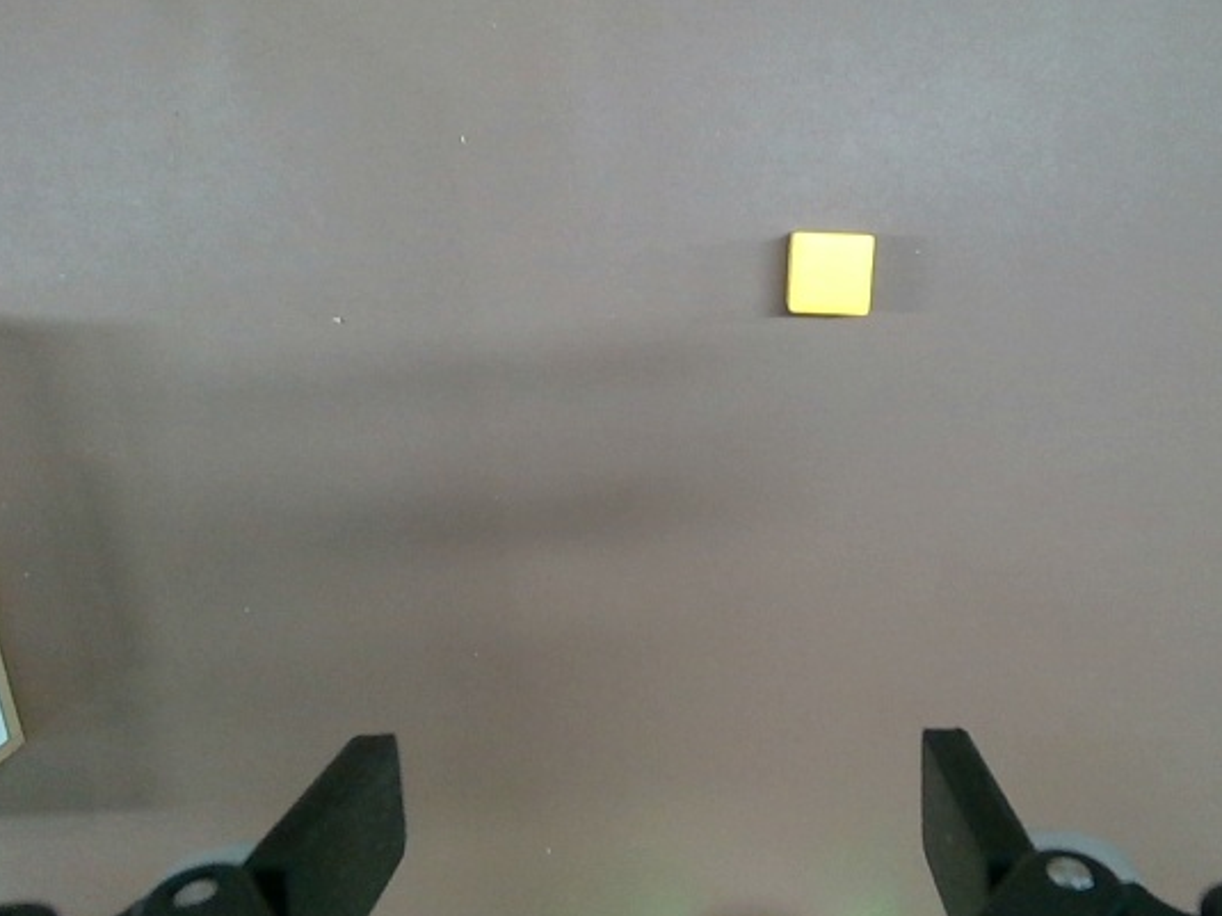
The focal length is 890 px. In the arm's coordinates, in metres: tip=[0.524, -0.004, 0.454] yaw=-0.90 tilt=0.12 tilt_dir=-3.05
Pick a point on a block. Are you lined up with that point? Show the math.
Block: at (830, 272)
Going straight down, the gripper lands at: (740, 370)
Gap right in the picture: about 0.058 m
Gap up in the picture: about 0.068 m
Picture right, in the arm's axes = (cos(yaw), sin(yaw)) = (cos(-0.90), sin(-0.90)) = (0.622, -0.783)
Picture up, in the arm's axes = (-sin(yaw), cos(yaw)) = (0.783, 0.622)
Move = gap right * picture right + gap up * picture up = 0.058 * (0.622, -0.783) + 0.068 * (0.783, 0.622) = (0.089, -0.003) m
Goal = tip + move = (0.524, -0.004) + (0.089, -0.003) = (0.613, -0.007) m
Distance to move = sqrt(0.089^2 + (-0.003)^2) = 0.089 m
Lined up (within 0.02 m)? 0.089 >= 0.02, so no
